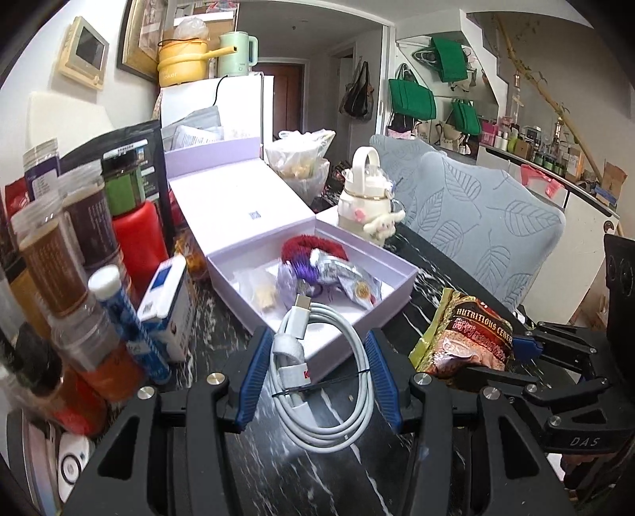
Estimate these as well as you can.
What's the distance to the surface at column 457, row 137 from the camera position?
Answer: Roughly 1942 mm from the viewpoint.
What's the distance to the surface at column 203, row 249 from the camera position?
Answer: Roughly 335 mm from the viewpoint.
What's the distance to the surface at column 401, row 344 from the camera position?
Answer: Roughly 290 mm from the viewpoint.
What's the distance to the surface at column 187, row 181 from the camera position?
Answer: Roughly 405 mm from the viewpoint.
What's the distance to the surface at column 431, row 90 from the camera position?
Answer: Roughly 1674 mm from the viewpoint.
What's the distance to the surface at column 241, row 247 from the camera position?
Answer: Roughly 366 mm from the viewpoint.
